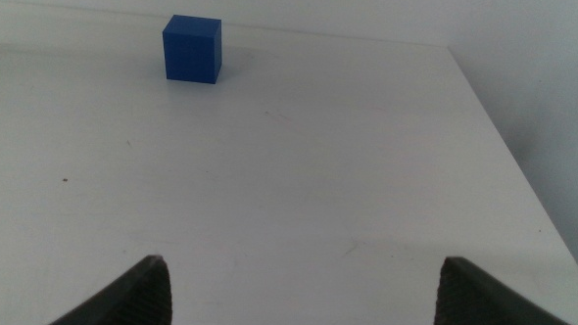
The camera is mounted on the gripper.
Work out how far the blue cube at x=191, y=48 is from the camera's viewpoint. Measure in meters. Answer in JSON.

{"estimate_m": 0.447}

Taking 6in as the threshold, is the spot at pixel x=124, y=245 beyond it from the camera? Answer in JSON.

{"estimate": true}

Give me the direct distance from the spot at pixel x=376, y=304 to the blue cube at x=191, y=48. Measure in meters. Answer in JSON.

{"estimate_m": 0.307}

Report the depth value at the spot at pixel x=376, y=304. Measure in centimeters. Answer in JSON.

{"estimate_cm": 27.4}

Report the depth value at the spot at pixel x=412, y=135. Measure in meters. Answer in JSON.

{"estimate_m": 0.437}

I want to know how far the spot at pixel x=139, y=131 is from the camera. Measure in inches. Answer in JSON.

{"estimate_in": 15.4}

